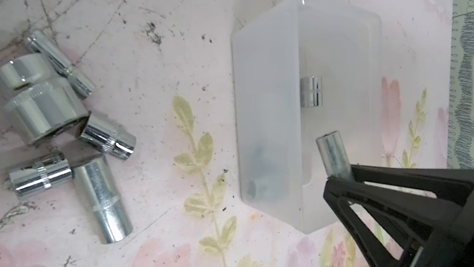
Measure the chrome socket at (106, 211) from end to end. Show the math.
True span ≈ 4.6 cm
Endpoints: (84, 161), (120, 240)
Span in the image = √((120 − 84)² + (240 − 161)²) = 87 px
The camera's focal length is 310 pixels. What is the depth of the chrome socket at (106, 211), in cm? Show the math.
Distance = focal length × true span / span in the image = 310 × 4.6 / 87 = 16.4 cm
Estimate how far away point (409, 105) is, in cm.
46.6
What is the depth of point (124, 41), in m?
0.192
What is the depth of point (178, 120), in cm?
21.9
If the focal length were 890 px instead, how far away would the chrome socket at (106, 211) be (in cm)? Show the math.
Distance = focal length × true span / span in the image = 890 × 4.6 / 87 = 47.1 cm
